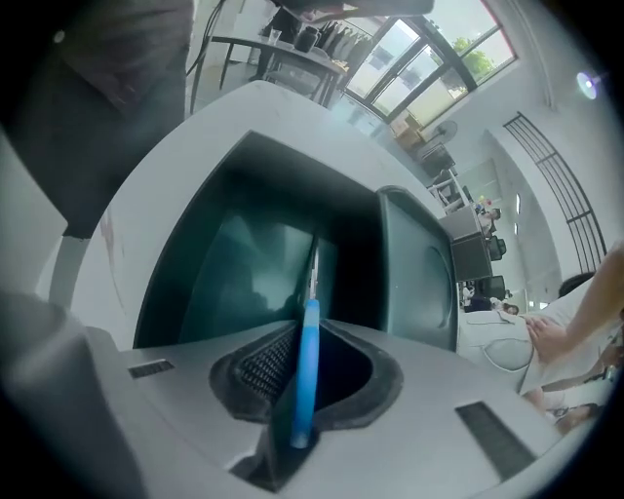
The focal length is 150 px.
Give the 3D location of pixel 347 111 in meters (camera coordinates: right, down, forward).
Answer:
(0.734, -2.613, 2.211)

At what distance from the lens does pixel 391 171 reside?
0.954 ft

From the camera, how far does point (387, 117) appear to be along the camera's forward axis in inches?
109.31

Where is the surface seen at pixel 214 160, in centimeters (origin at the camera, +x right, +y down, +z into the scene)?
(-10.4, -9.3, 13.0)

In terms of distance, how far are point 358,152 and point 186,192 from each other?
0.928 feet

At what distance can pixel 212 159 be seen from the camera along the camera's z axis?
129 mm

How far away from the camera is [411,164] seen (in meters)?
2.783

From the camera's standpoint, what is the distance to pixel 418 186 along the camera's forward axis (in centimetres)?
35.6

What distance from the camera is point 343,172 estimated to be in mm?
207

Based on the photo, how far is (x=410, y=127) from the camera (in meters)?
2.596

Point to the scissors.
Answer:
[306, 366]

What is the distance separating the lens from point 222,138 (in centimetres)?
14.0
